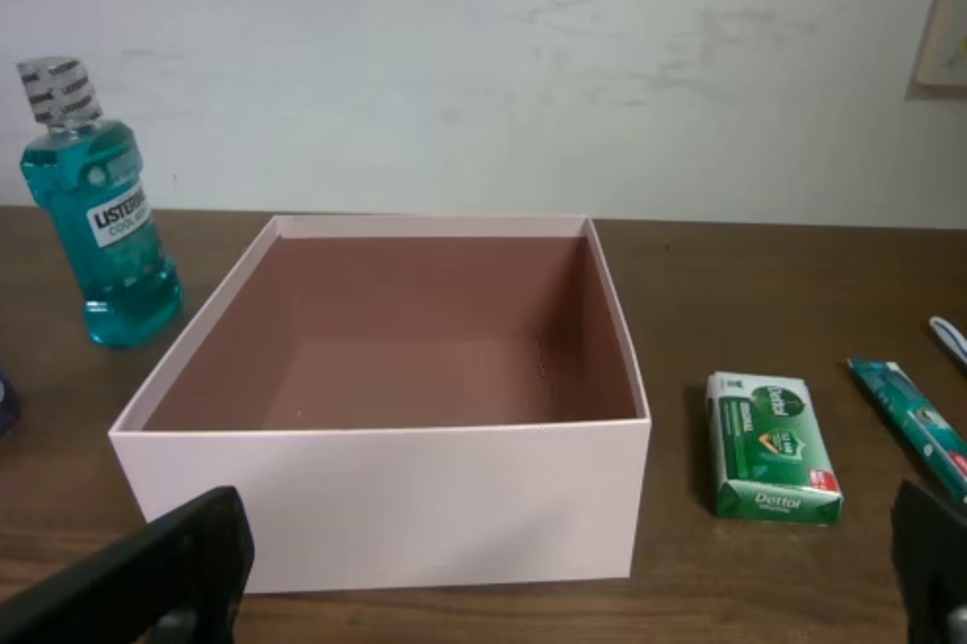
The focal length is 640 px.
(1) To put a marker next to the toothpaste tube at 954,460 on the side nearest the green packet at 770,460, should it go on the left or right of the toothpaste tube in the photo?
Solution: left
(2) If the toothpaste tube stays put and the green packet at 770,460 is nudged so they separate, which way is the green packet at 770,460 nudged, left or right, as the camera sees it?
Solution: left
(3) If the container at 392,386 and the green packet at 770,460 were each laid flat in a case, which would need the shorter case, the container at 392,386 or the green packet at 770,460?
Solution: the green packet
(4) If the robot must push one through a tight opening, which is the riskier choice, the green packet at 770,460 or the container at 392,386?
Solution: the container
